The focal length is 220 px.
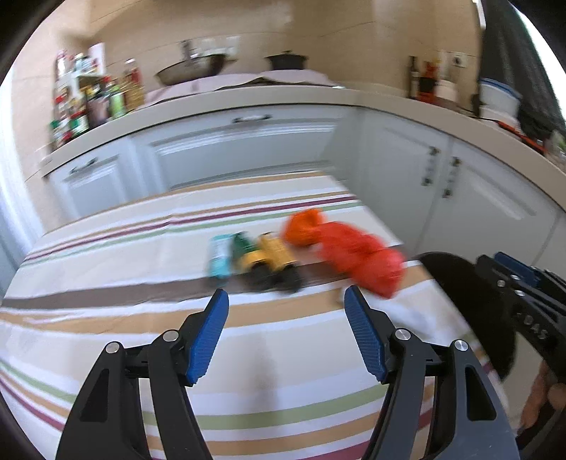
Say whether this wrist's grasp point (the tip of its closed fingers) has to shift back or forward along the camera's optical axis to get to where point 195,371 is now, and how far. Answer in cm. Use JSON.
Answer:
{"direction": "back", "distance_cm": 6.6}

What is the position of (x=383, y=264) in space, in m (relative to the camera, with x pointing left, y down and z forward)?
(-0.084, 0.023, 0.172)

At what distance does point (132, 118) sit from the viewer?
17.44 inches

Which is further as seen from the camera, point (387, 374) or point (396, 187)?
point (396, 187)

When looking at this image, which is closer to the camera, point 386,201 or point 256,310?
point 256,310

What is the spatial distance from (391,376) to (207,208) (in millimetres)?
319

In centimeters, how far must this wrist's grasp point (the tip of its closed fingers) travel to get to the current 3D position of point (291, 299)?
6.5

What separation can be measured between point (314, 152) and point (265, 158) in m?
0.182

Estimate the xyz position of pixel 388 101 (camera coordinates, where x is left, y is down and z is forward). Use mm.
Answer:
(-320, -425, 522)

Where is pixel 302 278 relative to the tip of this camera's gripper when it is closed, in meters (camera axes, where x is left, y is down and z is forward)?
(-0.015, 0.002, 0.062)

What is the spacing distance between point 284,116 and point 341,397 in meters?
0.715

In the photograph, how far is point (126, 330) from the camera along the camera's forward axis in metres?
0.154

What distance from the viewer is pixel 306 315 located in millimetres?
178

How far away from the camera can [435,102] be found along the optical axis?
64.6cm

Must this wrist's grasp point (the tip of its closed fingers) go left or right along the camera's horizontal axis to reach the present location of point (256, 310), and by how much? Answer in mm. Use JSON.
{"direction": "left", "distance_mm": 25}

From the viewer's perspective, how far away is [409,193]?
0.600 metres

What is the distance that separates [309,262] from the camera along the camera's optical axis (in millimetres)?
228

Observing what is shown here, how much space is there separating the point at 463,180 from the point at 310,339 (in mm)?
533

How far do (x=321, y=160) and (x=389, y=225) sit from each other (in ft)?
1.146

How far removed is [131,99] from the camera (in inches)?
23.57

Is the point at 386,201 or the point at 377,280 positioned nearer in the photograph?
the point at 377,280

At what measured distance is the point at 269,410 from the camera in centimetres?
11.4

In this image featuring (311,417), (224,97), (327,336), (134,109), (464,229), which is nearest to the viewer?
(311,417)

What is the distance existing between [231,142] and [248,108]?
0.402 feet

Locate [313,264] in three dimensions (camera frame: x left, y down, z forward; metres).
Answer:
(-0.028, 0.028, 0.225)

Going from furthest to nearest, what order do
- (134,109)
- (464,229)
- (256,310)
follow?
1. (134,109)
2. (464,229)
3. (256,310)

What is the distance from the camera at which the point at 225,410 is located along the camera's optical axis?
0.112 meters
